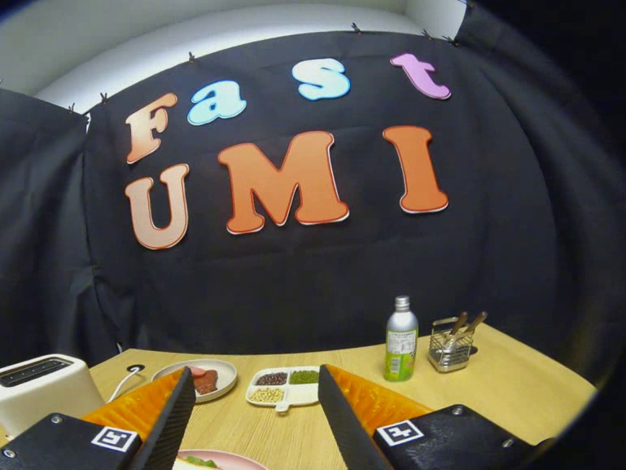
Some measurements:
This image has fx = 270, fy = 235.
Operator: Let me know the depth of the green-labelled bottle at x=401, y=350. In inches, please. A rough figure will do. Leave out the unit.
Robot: 16
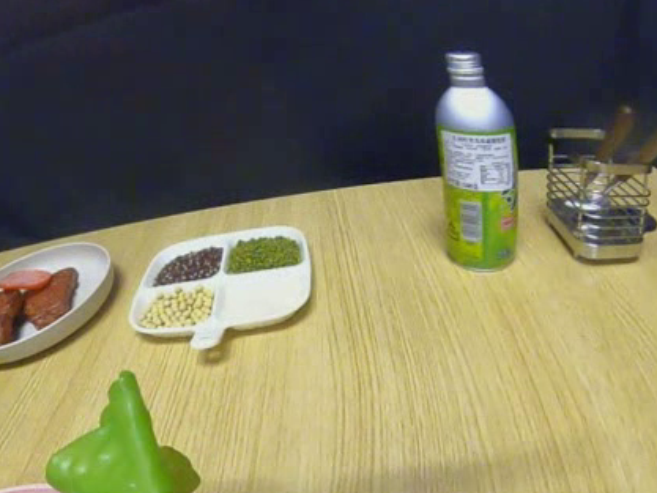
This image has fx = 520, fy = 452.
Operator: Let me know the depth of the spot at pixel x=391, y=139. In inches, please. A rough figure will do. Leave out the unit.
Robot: 26
